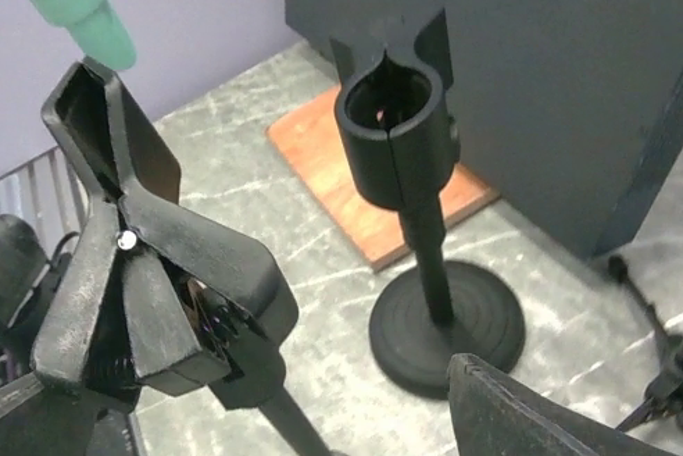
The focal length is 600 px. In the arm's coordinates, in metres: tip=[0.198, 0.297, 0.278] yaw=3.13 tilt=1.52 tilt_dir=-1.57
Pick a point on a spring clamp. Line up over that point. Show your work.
Spring clamp: at (146, 284)
Going straight down, the gripper lands at: (270, 364)
Gap right in the image ≈ -0.013 m
Gap up in the image ≈ 0.001 m
Image right, in the arm's axes = (cos(yaw), sin(yaw)) = (cos(3.13), sin(3.13)) = (-1.000, 0.012)
Image up, in the arm's axes = (-sin(yaw), cos(yaw)) = (-0.012, -1.000)
Move = gap right × image right + gap up × image up = -0.013 × (-1.000, 0.012) + 0.001 × (-0.012, -1.000) = (0.013, -0.001) m
Target = tip + move = (0.198, 0.297) + (0.013, -0.001) = (0.211, 0.296) m
Distance to move = √(0.013² + (-0.001)²) = 0.013 m
Lined up already (within 0.02 m)? 0.013 < 0.02, so yes
